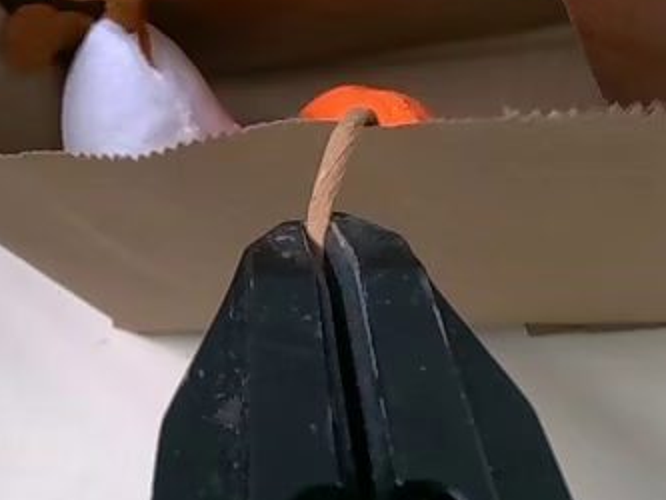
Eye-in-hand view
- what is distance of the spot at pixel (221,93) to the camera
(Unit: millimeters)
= 311
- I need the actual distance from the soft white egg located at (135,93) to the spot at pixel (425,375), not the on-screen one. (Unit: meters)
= 0.20
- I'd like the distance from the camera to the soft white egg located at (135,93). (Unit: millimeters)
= 244
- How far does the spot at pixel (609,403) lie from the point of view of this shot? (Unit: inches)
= 8
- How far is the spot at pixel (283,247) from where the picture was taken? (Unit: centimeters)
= 8
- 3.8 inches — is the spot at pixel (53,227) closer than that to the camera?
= Nope
